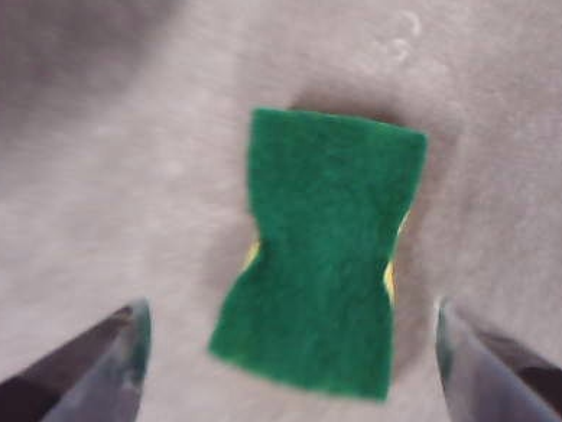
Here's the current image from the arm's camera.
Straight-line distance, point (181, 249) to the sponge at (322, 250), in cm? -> 7.4 centimeters.
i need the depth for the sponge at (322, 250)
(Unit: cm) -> 23.6 centimeters.
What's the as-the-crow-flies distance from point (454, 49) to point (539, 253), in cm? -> 9.0 centimeters.
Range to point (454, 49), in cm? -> 27.0 centimeters.
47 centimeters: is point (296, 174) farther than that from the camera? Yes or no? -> No.
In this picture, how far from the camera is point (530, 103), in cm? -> 26.1 centimeters.
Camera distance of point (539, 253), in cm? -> 25.4 centimeters.
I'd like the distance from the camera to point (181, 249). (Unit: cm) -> 28.2 centimeters.
